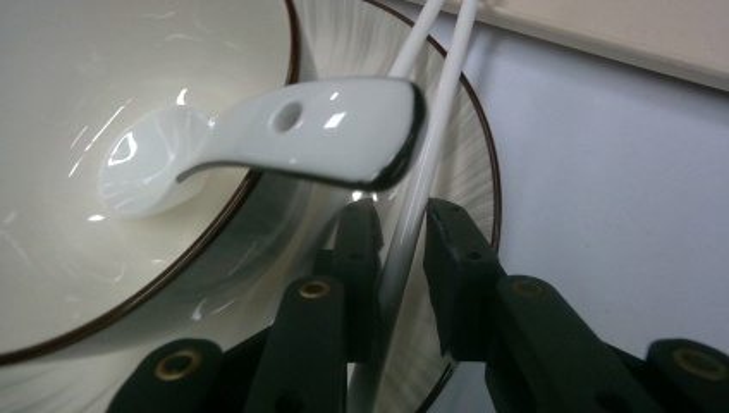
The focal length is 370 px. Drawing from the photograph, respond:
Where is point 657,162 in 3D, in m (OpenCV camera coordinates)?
(0.105, -0.015, 0.131)

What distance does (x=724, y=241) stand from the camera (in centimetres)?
11.9

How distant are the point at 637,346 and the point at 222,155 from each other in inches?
5.06

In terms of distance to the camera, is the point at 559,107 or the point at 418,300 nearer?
the point at 418,300

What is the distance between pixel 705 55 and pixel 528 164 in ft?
0.261

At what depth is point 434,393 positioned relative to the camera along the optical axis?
0.380ft

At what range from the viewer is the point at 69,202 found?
0.124 meters

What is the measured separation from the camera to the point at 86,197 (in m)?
0.127

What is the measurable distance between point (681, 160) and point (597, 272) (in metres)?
0.053

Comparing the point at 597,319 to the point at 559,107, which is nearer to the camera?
the point at 597,319

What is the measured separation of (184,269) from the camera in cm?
6.7

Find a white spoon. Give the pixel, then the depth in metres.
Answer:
[258,136], 0.062 metres

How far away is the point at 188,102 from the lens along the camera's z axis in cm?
13.0

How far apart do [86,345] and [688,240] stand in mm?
167

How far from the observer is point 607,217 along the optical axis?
12.7 cm

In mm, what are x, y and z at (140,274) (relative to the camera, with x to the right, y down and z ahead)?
(-76, 23, 125)

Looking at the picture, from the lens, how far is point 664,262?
0.119 metres
